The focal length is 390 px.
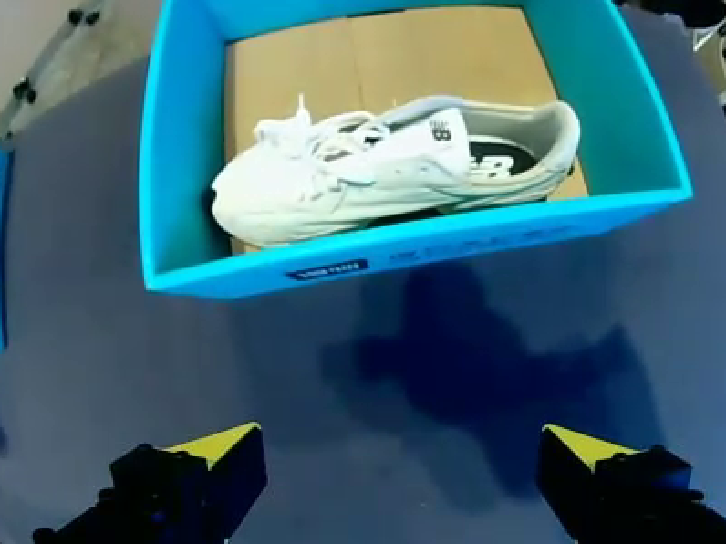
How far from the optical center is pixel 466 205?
0.853 feet

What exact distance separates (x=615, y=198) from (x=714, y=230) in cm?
29.8

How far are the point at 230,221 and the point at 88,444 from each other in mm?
336

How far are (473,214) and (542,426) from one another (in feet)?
0.78

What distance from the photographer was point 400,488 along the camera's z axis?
0.32 meters

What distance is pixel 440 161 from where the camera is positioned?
229 mm

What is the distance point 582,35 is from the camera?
0.27 metres

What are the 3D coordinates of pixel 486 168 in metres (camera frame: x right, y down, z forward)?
(0.100, -0.086, 0.297)

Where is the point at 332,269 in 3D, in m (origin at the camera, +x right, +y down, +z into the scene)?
(-0.021, -0.002, 0.270)

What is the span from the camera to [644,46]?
1.164 ft

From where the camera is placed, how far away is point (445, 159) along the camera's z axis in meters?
0.23

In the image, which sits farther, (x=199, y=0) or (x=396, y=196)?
(x=199, y=0)

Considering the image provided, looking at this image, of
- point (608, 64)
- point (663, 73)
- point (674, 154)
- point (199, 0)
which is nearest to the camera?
point (674, 154)

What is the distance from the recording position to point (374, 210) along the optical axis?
0.26 m

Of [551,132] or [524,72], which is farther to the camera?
[524,72]

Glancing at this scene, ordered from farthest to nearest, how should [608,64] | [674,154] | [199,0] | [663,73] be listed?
[663,73] → [199,0] → [608,64] → [674,154]

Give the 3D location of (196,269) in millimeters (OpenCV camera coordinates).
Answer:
(-96, -2, 207)

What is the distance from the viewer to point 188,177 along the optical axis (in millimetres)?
275

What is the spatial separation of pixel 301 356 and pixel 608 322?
0.979ft

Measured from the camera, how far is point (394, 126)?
259 millimetres

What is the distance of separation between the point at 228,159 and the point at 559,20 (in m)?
0.36

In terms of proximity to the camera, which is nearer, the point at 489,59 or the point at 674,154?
the point at 674,154

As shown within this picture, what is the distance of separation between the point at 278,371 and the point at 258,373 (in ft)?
0.07
